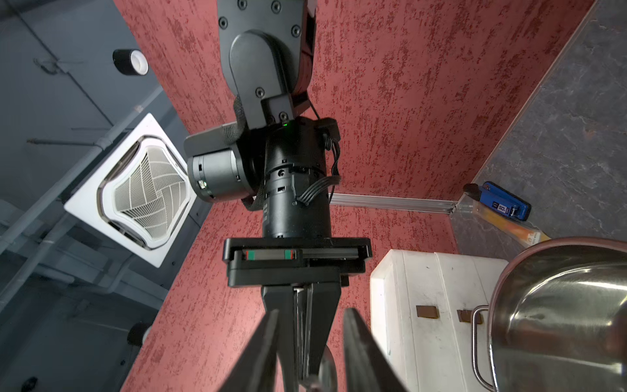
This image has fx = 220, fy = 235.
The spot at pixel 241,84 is 17.8 in above the work surface.
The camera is 15.1 in above the work surface.
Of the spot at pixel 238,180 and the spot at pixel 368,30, the spot at pixel 368,30 is lower.
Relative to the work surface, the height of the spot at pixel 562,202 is 0.0 in.
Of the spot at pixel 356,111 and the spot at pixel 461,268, the spot at pixel 461,268 is lower.
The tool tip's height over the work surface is 15.5 in.
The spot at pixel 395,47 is 11.1 in above the work surface.
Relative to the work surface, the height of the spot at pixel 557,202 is 0.0 in.
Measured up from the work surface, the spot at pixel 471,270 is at 3.5 in.
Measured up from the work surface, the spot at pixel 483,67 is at 3.3 in.
